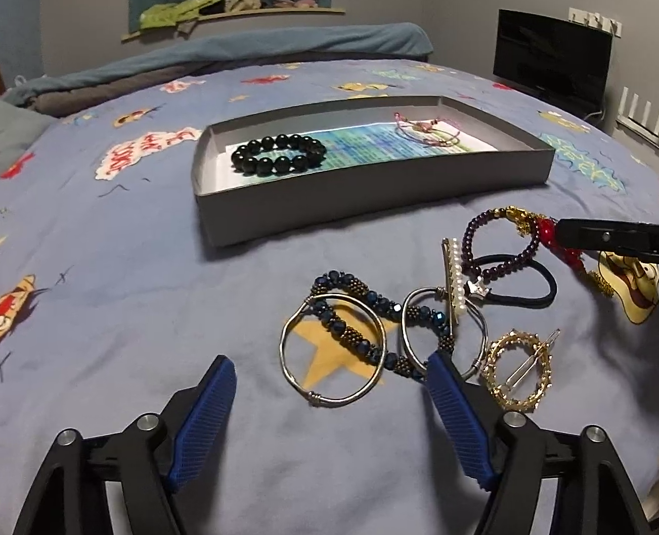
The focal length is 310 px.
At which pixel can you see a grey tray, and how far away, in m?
[372, 207], 0.192 m

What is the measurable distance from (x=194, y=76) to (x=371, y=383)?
1151mm

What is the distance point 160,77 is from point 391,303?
45.39 inches

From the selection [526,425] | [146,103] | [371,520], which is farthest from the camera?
[146,103]

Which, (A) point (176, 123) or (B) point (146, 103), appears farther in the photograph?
(B) point (146, 103)

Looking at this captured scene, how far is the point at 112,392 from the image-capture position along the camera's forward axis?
102 millimetres

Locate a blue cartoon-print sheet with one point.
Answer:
(104, 298)

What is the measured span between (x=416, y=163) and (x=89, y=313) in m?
0.211

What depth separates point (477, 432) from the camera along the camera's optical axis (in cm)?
6.6

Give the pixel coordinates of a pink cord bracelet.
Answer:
(425, 129)

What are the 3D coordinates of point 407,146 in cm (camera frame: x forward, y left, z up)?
(28.9, -7.8, 12.2)

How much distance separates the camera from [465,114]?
31.7 cm

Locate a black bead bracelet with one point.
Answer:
(278, 153)

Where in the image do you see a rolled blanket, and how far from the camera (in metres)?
(230, 51), 0.906 metres

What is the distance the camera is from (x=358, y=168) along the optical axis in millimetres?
171

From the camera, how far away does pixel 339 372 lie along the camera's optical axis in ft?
0.412

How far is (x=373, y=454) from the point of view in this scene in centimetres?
10.1

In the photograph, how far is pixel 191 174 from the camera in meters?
0.187

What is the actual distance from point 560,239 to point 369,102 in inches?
10.45

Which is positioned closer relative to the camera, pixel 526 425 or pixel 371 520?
pixel 526 425

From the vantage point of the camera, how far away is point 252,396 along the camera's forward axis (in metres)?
0.113

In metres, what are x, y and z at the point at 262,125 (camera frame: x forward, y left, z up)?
(0.309, 0.072, 0.155)

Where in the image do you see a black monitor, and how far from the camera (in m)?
(552, 61), 0.983 m
